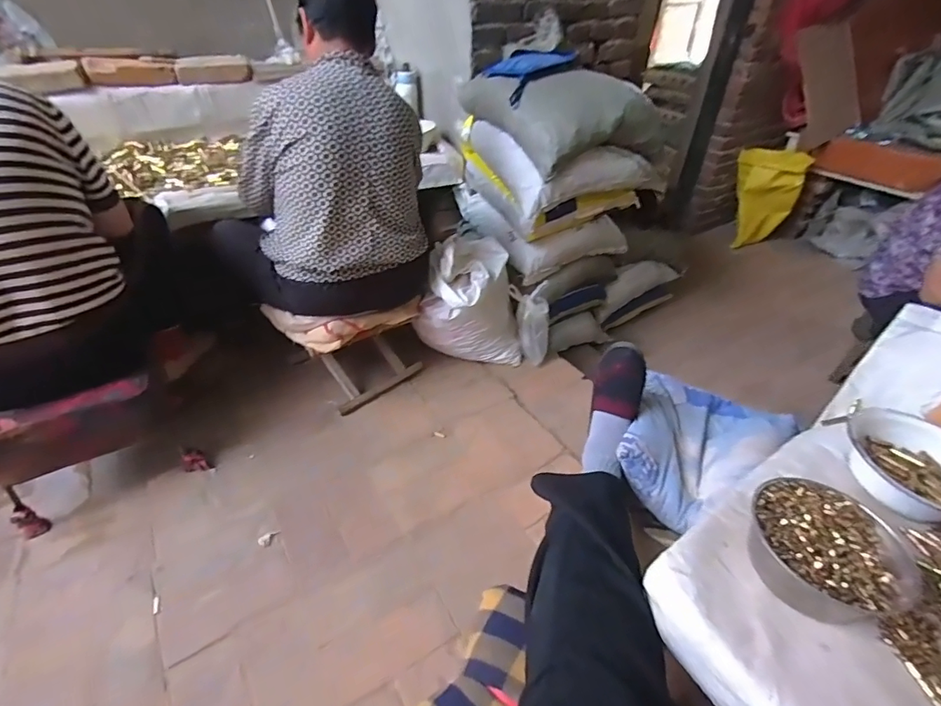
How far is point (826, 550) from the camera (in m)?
0.521
